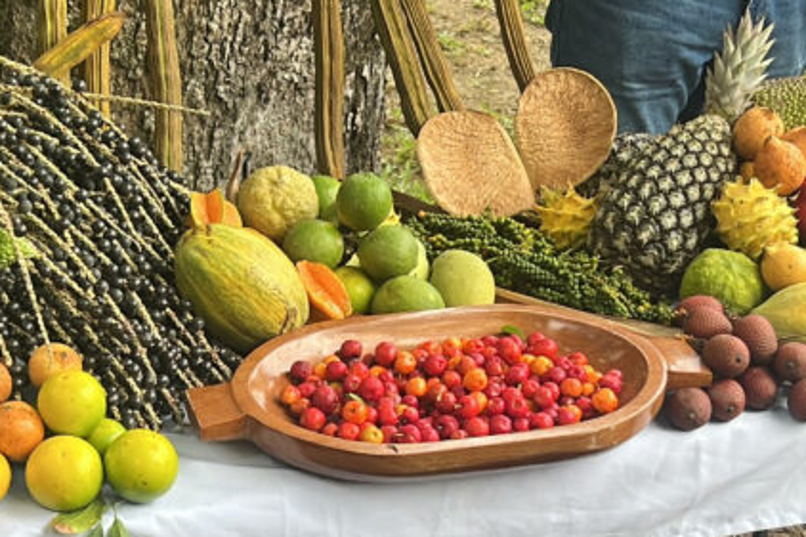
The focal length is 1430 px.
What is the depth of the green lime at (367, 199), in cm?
222.5
